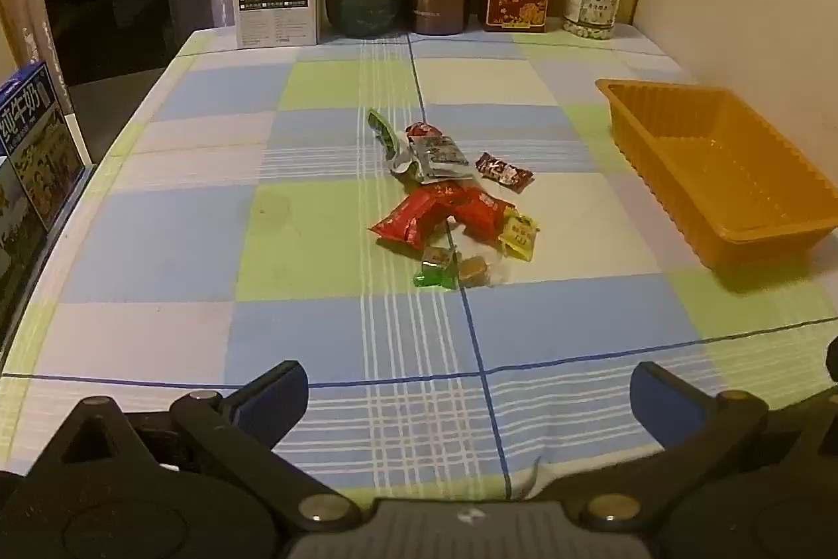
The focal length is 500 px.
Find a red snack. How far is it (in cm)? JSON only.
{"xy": [514, 177], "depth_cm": 46.5}
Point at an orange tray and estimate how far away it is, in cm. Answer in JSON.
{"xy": [742, 195], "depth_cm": 50.1}
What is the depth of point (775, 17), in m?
0.534
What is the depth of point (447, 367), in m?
0.325
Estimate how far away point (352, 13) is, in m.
0.702
